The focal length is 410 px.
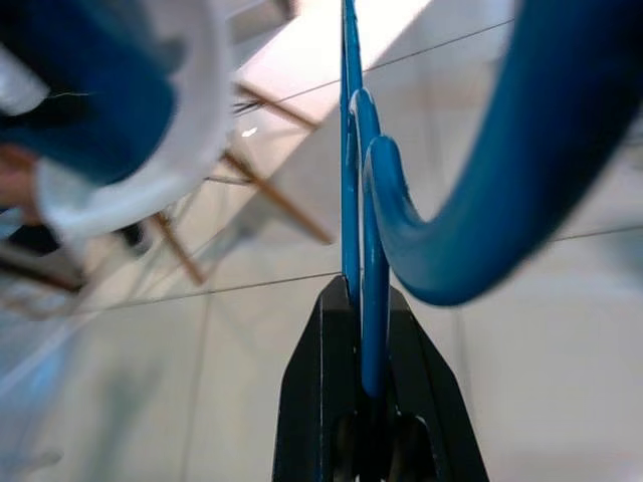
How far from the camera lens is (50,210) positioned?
2.413 feet

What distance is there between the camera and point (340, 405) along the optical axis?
0.064 m

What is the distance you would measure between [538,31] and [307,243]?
0.877 m

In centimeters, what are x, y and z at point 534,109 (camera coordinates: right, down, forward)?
(2.0, -1.1, 3.9)

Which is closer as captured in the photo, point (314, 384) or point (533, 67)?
point (533, 67)

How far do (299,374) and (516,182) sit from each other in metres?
0.048

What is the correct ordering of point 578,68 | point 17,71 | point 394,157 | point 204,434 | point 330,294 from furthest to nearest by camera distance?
point 204,434 → point 17,71 → point 330,294 → point 394,157 → point 578,68

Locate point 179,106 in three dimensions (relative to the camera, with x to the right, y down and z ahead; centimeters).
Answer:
(-23.8, -20.4, 68.3)

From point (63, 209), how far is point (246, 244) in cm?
38.6

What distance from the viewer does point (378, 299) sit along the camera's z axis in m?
0.066

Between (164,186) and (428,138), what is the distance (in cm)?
55.4

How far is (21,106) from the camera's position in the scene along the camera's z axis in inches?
18.84

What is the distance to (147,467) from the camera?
0.853m

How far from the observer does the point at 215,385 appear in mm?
864

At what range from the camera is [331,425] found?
62mm

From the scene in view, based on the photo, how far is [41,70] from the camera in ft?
1.578

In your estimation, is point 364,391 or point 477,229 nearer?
point 477,229

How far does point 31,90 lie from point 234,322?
583 mm

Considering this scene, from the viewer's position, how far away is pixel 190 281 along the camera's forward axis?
1015 mm

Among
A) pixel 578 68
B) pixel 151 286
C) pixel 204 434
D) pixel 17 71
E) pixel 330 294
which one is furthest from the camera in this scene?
pixel 151 286

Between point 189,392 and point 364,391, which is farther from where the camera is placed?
point 189,392

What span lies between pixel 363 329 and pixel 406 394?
0.040 ft

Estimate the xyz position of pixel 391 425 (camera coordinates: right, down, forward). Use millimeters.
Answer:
(11, 31, 65)
